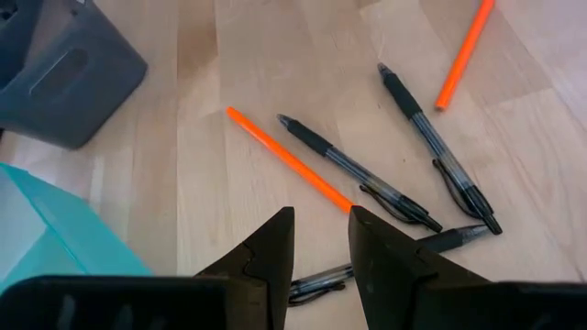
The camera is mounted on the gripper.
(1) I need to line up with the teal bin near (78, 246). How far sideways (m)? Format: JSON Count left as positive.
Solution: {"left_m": 0.149}
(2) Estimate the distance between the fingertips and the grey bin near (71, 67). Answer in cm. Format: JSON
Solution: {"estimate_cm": 27.2}
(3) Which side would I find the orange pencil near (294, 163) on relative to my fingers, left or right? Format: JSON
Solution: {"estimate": "left"}
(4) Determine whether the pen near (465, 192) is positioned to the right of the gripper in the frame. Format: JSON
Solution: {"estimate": true}
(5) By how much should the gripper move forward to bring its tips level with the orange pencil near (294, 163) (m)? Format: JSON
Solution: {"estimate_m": 0.112}
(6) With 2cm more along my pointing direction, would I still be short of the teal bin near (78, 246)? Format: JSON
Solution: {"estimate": true}
